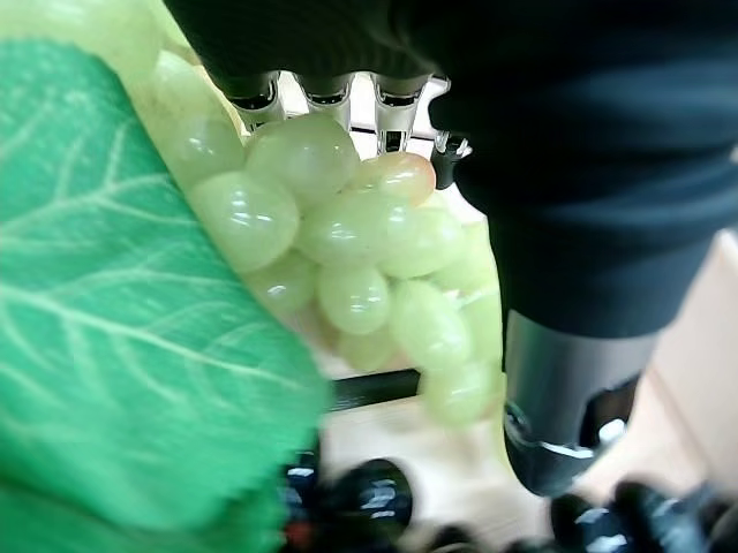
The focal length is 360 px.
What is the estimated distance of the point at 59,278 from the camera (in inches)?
2.52

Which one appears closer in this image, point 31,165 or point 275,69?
point 31,165

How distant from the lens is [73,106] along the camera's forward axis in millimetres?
67

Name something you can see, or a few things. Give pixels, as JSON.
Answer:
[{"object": "green leaf", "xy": [126, 345]}]

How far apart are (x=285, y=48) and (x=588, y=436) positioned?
0.336 feet

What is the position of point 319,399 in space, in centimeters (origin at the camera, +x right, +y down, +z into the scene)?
(-1.5, 2.8, 9.7)

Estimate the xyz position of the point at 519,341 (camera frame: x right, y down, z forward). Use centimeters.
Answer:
(2.9, 0.9, 7.4)

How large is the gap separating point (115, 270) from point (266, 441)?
50 millimetres

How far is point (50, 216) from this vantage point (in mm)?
64

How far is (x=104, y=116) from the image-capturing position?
0.071m

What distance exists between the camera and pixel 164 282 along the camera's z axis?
7.5 centimetres

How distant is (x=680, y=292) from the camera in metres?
0.060

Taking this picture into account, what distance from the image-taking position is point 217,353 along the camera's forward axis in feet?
0.261

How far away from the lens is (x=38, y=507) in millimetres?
62

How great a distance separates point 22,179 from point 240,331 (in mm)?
46

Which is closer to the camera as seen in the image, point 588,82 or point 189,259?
point 588,82

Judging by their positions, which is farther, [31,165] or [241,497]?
[241,497]

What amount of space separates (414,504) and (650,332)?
0.105 meters
